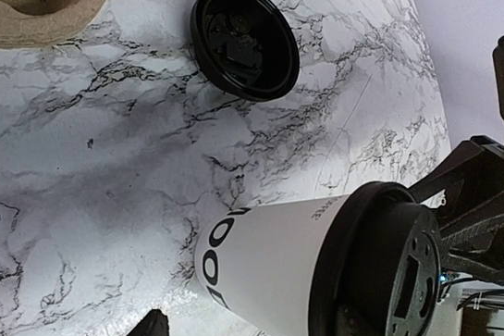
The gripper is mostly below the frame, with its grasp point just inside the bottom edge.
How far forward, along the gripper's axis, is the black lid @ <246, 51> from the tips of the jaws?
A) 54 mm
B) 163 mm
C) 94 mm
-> B
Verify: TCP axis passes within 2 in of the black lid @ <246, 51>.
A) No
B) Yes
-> A
